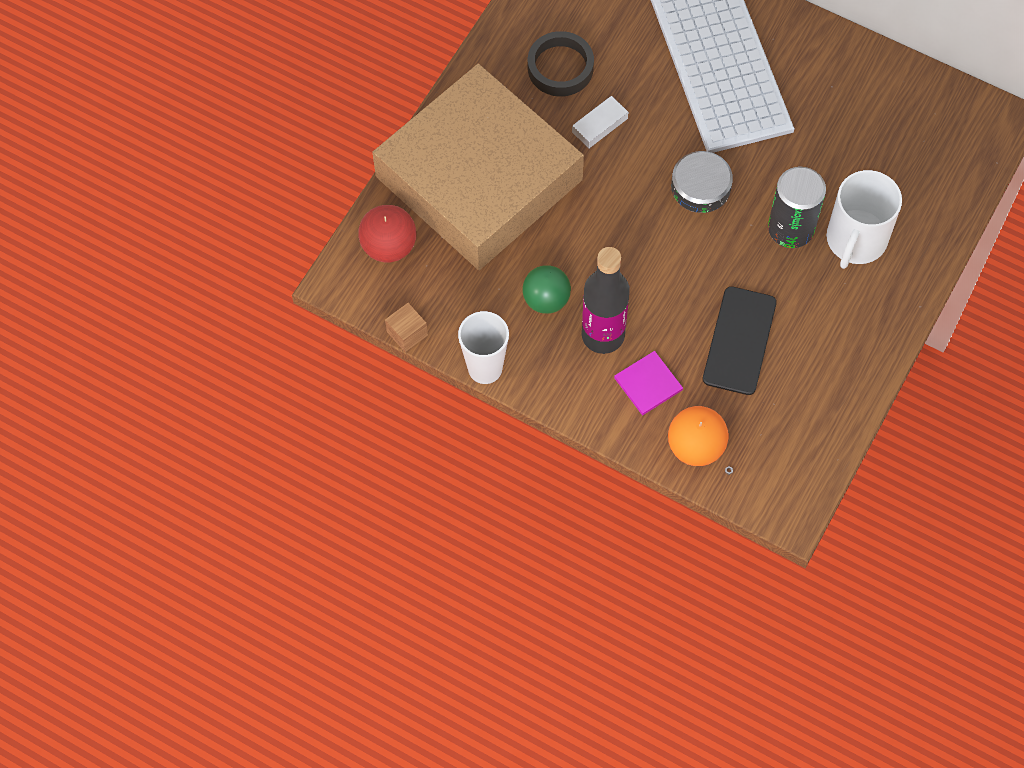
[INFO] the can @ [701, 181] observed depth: 2.79 metres
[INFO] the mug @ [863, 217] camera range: 2.80 metres
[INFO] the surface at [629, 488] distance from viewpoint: 3.54 metres
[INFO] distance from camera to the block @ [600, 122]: 2.85 metres
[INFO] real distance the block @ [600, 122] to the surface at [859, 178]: 0.38 metres
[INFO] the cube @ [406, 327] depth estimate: 2.70 metres
